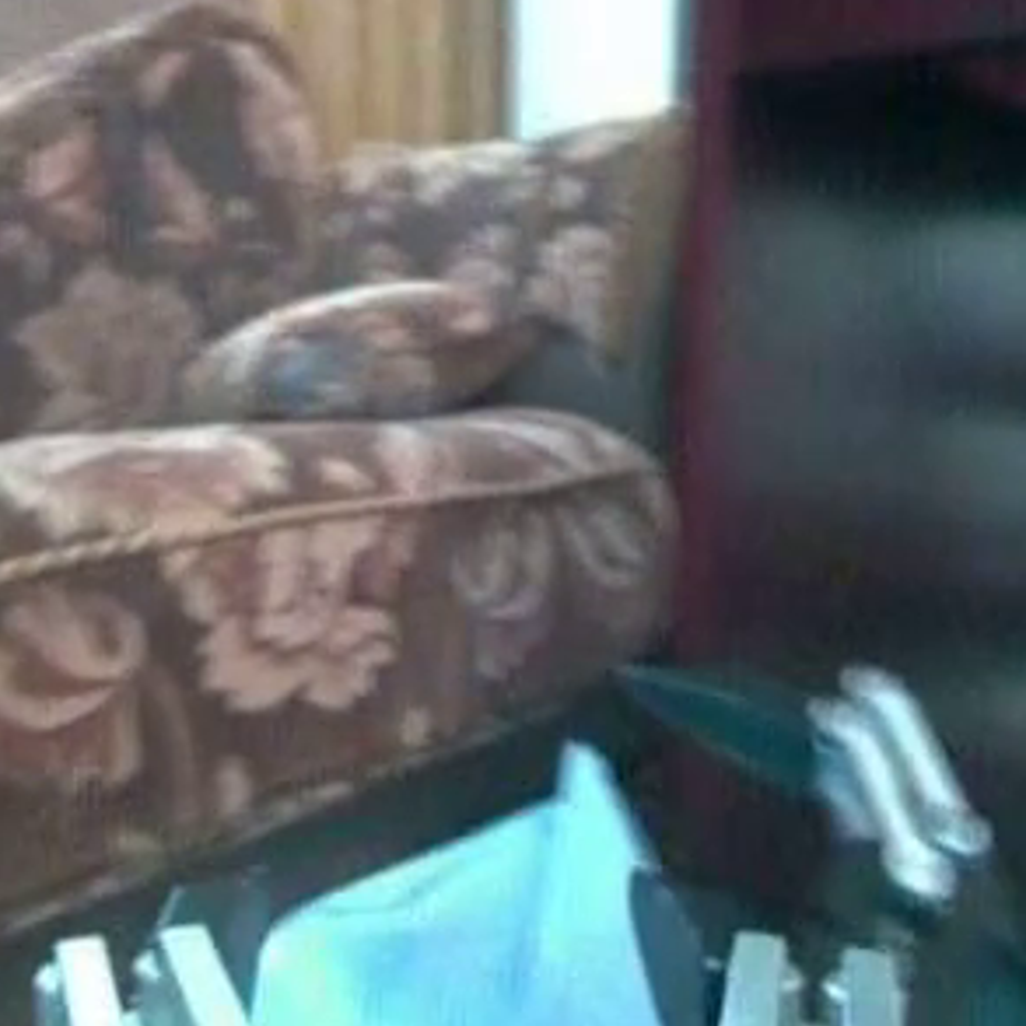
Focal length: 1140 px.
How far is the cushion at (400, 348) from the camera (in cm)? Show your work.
True span ~ 38.1 cm
Endpoints: (202, 355), (531, 344)
Apparent span = sqrt((531 - 202)**2 + (355 - 344)**2) = 329 px
Depth = focal length * true span / apparent span = 1140 * 38.1 / 329 = 132.0 cm
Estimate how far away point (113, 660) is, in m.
0.754
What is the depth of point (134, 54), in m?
1.537
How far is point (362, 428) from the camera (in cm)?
100.8
